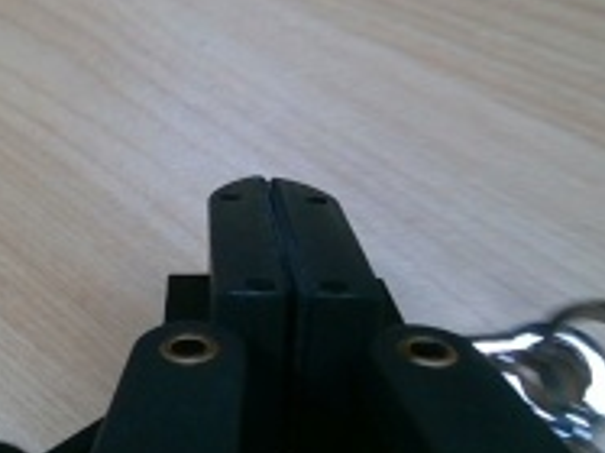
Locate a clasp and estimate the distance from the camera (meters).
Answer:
(548, 370), 0.121 meters

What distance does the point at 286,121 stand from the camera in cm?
14.2

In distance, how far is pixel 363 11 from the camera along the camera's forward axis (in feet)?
0.512

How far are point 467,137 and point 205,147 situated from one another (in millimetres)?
51

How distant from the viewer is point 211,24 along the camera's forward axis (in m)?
0.154

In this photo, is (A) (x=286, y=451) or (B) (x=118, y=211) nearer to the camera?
(A) (x=286, y=451)

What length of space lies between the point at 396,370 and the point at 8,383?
0.246ft

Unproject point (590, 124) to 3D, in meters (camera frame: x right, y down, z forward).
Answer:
(0.055, -0.020, 0.144)

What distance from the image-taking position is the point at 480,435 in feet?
0.209

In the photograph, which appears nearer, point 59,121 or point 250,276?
point 250,276

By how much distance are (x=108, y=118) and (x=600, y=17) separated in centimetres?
10.5

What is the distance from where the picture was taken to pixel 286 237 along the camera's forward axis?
0.090 meters

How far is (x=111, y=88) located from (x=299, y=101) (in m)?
0.040

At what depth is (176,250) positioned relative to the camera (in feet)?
0.421

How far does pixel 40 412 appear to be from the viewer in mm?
114

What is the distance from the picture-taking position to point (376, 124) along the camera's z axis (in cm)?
14.2

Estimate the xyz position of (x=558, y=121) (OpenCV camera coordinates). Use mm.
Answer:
(49, -21, 144)

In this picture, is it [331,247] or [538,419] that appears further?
[331,247]
